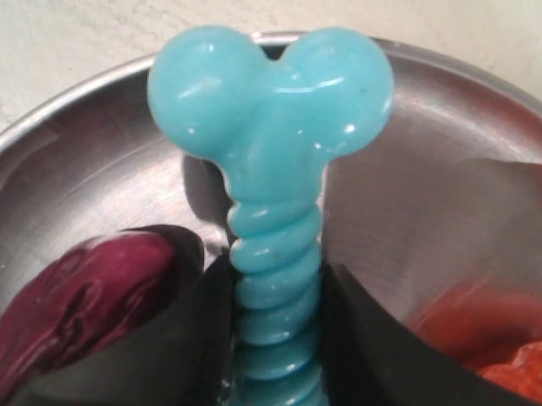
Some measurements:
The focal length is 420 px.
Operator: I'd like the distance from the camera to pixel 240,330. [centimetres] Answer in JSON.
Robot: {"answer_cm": 10.7}
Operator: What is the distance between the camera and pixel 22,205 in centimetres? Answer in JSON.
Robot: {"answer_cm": 12.1}
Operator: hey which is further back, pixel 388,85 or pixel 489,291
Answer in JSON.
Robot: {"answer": "pixel 489,291"}
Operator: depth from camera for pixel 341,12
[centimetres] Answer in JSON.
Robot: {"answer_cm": 12.7}
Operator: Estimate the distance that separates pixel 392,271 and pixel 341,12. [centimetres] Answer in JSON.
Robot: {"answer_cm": 8.2}
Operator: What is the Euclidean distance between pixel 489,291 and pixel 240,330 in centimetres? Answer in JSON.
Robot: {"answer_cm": 8.3}
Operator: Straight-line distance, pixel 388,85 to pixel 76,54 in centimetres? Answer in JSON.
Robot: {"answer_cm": 8.9}
